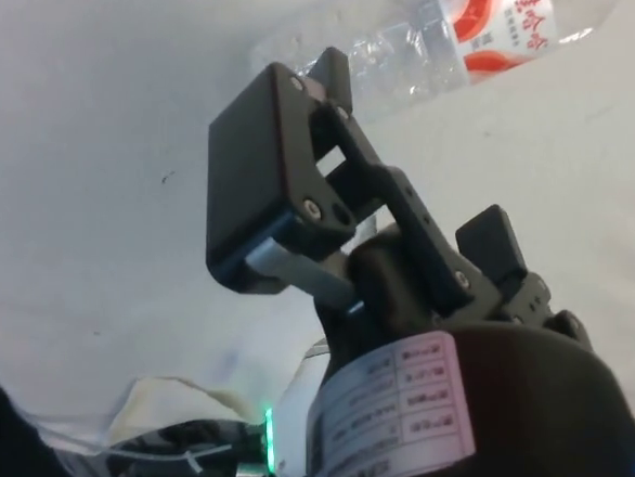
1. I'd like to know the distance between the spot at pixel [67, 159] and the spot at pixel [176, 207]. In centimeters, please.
About 8.1 centimeters.
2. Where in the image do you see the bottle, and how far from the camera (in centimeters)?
[455, 34], 32.5 centimeters
